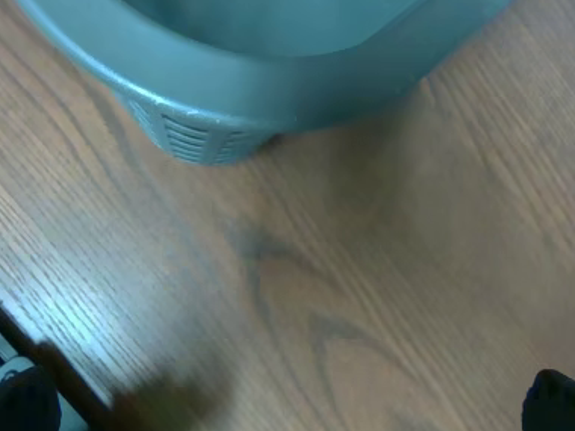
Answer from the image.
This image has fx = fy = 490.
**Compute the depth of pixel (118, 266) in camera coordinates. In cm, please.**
37.7 centimetres

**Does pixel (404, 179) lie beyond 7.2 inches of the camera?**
yes

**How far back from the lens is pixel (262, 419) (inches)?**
15.1 inches

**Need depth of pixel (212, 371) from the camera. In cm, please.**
38.1 centimetres

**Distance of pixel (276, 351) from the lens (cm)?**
39.4 centimetres

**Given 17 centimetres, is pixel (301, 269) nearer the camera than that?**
no

